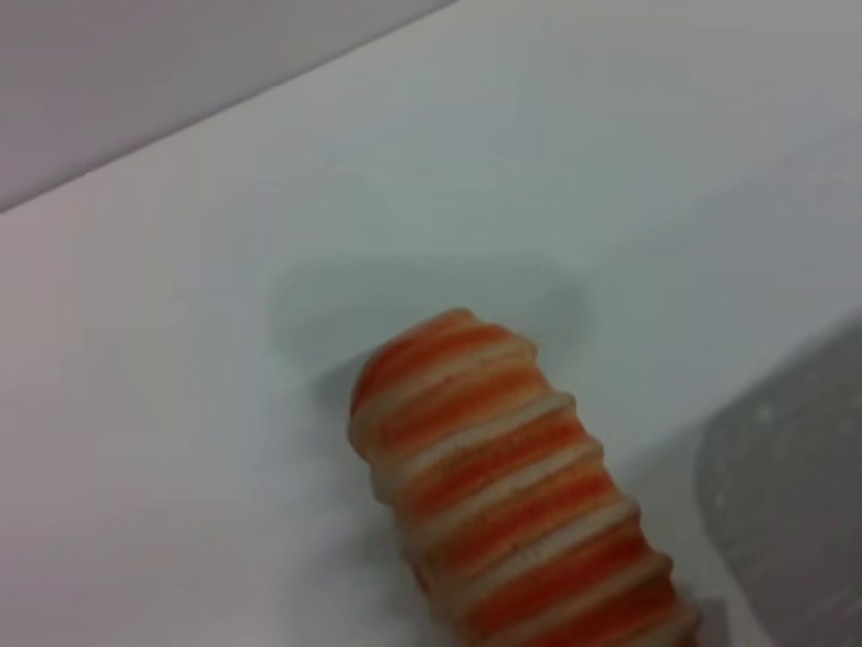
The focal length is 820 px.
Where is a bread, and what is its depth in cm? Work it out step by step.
Pixel: (519, 506)
Opposite edges: (414, 570), (602, 457)
Size in the image = √((602 - 414)² + (570 - 457)²) = 219 px
Real size ≈ 6.1 cm
Distance = focal length · real size / size in the image = 820 · 6.1 / 219 = 22.8 cm
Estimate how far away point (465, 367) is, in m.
0.23
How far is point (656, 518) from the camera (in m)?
0.25
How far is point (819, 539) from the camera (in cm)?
24.6
